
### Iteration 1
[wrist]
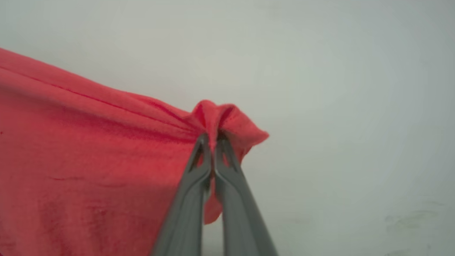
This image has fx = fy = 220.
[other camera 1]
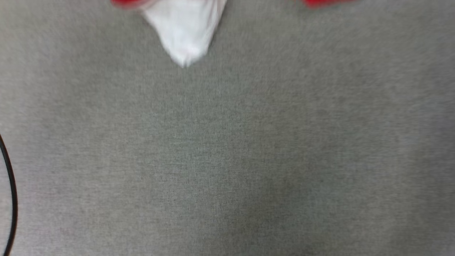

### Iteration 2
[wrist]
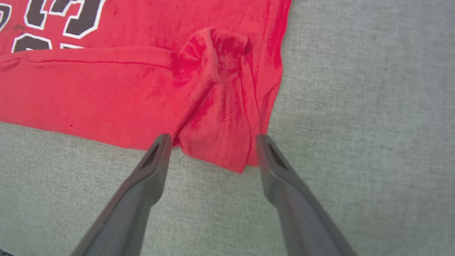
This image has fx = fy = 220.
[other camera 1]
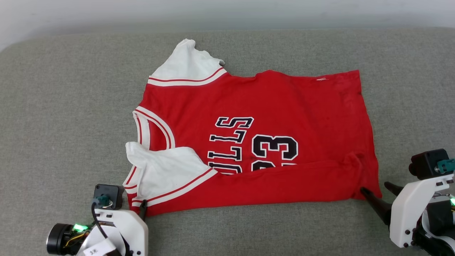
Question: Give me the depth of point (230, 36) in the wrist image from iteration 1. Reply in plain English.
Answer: About 0.307 m.

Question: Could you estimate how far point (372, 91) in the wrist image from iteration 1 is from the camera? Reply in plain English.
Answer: Roughly 0.307 m from the viewpoint.

